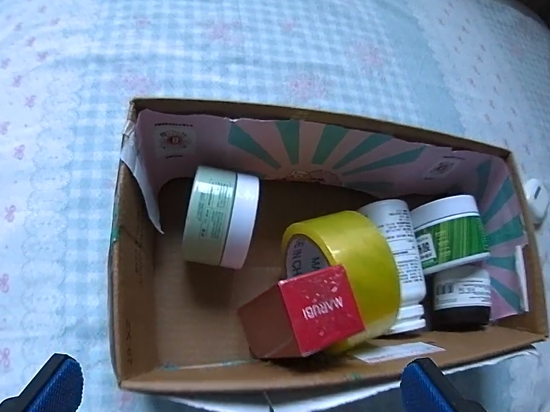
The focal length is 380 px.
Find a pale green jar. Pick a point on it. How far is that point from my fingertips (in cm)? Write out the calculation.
Where the fingertips would meet: at (242, 349), depth ~ 13.1 cm
Pale green jar: at (222, 217), depth ~ 23.7 cm
Ahead = object depth - fingertip depth = 23.7 - 13.1 = 10.6 cm
Right of the fingertips ~ -1.3 cm
Down from the fingertips ~ -5.6 cm
Total distance = sqrt(ahead**2 + right**2 + down**2) = sqrt(10.6**2 + (-1.3)**2 + (-5.6)**2) = 12.1 cm
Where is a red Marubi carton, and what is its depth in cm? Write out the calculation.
Pixel: (305, 315)
Opposite edges: (286, 279), (313, 354)
Size in pixels = sqrt((313 - 286)**2 + (354 - 279)**2) = 80 px
Physical size ~ 4.2 cm
Distance = focal length * physical size / size in pixels = 380 * 4.2 / 80 = 19.9 cm
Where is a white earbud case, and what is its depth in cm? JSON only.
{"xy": [537, 195], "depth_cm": 36.2}
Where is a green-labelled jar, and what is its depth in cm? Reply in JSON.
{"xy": [453, 235], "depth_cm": 27.2}
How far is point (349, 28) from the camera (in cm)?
39.6
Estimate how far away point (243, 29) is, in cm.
36.9
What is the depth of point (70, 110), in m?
0.314
